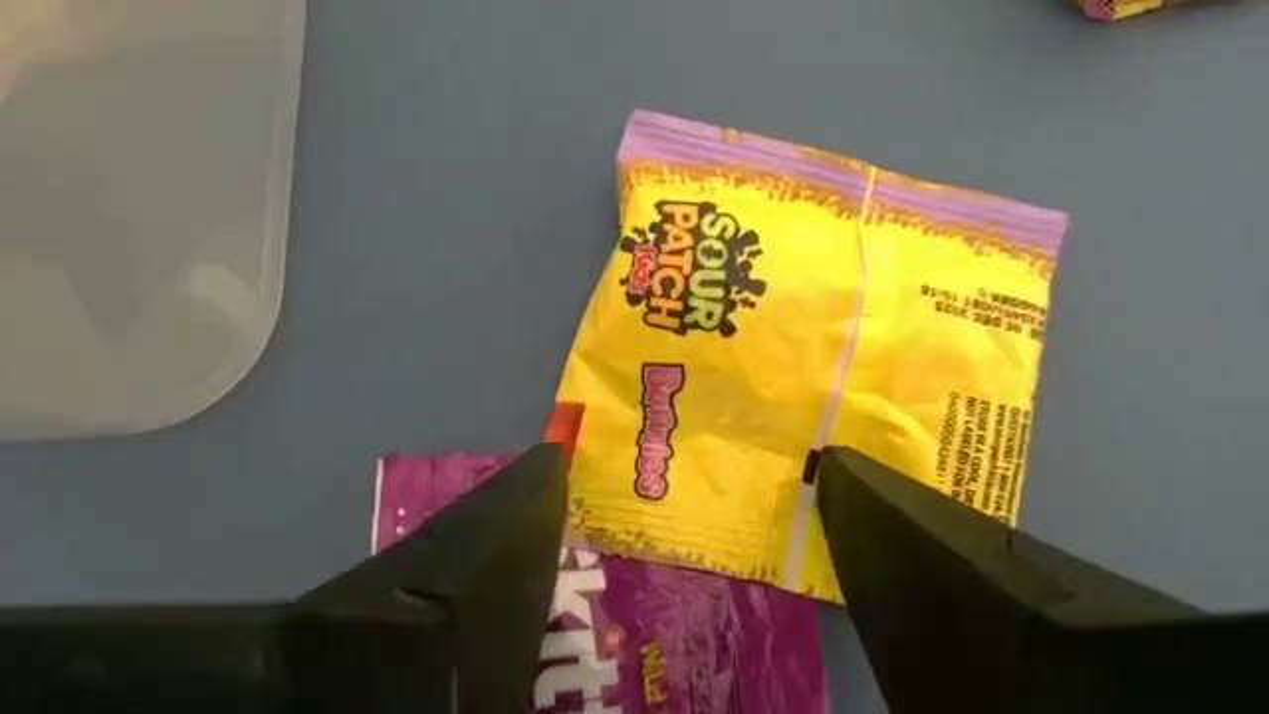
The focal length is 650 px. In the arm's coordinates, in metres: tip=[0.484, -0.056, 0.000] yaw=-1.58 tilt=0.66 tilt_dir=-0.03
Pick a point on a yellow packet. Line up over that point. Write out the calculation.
Yellow packet: pixel (811, 348)
Spot straight below the gripper: (700, 470)
Error right in the picture ~ 0.018 m
Error up in the picture ~ 0.019 m
Picture right, in the arm's axes = (cos(yaw), sin(yaw)) = (cos(-1.58), sin(-1.58)) = (-0.009, -1.000)
Picture up, in the arm's axes = (-sin(yaw), cos(yaw)) = (1.000, -0.009)
Move = error right * picture right + error up * picture up = 0.018 * (-0.009, -1.000) + 0.019 * (1.000, -0.009) = (0.019, -0.018) m
Goal = tip + move = (0.484, -0.056) + (0.019, -0.018) = (0.503, -0.074) m
Length of the move = sqrt(0.019**2 + (-0.018)**2) = 0.026 m
Lined up before the move (within 0.02 m)? 0.026 >= 0.02, so no
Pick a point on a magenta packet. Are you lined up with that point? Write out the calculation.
Magenta packet: pixel (657, 635)
Spot straight below the gripper: (700, 470)
Error right in the picture ~ -0.008 m
Error up in the picture ~ -0.025 m
Picture right, in the arm's axes = (cos(yaw), sin(yaw)) = (cos(-1.58), sin(-1.58)) = (-0.009, -1.000)
Picture up, in the arm's axes = (-sin(yaw), cos(yaw)) = (1.000, -0.009)
Move = error right * picture right + error up * picture up = -0.008 * (-0.009, -1.000) + (-0.025) * (1.000, -0.009) = (-0.025, 0.008) m
Goal = tip + move = (0.484, -0.056) + (-0.025, 0.008) = (0.459, -0.048) m
Length of the move = sqrt((-0.025)**2 + 0.008**2) = 0.026 m
Lined up (within 0.02 m)? 0.026 >= 0.02, so no
